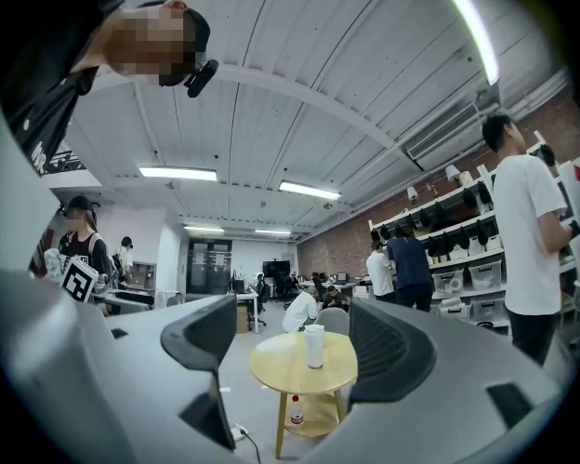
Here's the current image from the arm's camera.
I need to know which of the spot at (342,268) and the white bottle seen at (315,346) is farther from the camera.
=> The spot at (342,268)
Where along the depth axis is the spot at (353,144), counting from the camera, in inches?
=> 73.5 inches
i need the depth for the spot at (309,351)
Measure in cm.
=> 53.0 centimetres
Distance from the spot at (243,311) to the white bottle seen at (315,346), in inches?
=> 98.9 inches
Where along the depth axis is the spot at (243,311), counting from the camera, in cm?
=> 254.1 centimetres
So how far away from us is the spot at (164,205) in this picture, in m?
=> 3.087 metres
